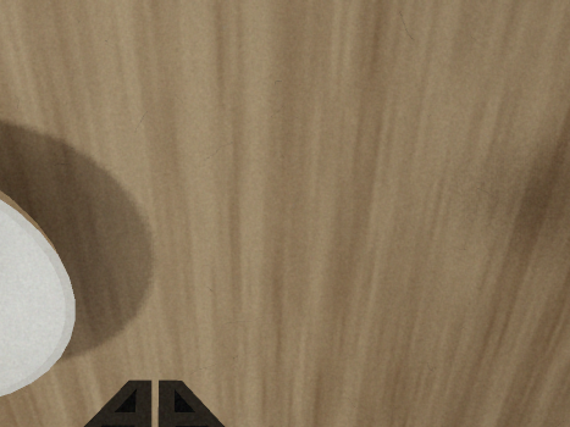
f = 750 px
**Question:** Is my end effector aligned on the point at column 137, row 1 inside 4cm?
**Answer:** yes

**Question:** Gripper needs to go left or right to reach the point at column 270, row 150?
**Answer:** right

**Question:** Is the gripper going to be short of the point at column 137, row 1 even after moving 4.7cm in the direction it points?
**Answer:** yes

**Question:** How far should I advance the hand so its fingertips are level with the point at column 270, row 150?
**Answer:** 4.3in

